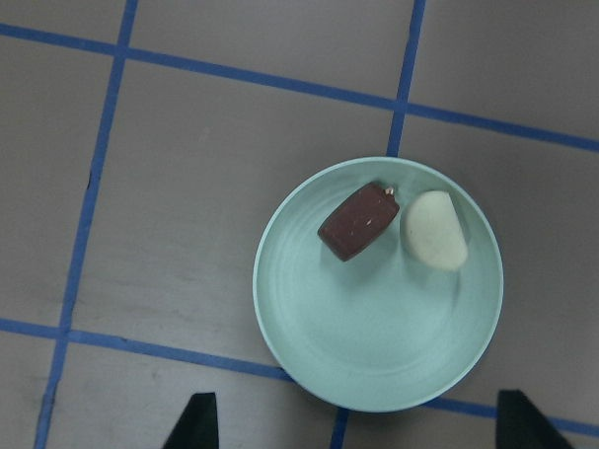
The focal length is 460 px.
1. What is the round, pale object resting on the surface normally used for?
Holding or serving food
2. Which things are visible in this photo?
A pale plate, a dark brown item, a white item, a surface with blue lines and dark gripper tips are visible.
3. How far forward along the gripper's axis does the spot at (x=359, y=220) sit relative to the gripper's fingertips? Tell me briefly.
The spot at (x=359, y=220): 0.190 metres.
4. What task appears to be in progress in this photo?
A gripper appears to be handling small items on a dish.
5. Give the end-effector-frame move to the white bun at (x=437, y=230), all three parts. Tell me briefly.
About 0.079 metres right, 0.043 metres up and 0.195 metres forward.
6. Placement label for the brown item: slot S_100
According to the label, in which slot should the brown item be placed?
Slot S_100
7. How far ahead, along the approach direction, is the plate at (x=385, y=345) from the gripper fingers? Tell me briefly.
0.220 metres along the approach axis.
